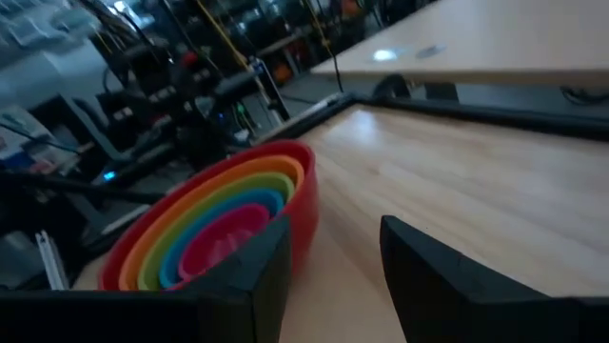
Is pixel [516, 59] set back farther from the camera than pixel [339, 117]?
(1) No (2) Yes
1
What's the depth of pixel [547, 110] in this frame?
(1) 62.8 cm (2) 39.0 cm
2
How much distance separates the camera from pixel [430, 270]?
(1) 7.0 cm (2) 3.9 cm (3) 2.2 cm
1
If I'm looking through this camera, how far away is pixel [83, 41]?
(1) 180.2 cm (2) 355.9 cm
2
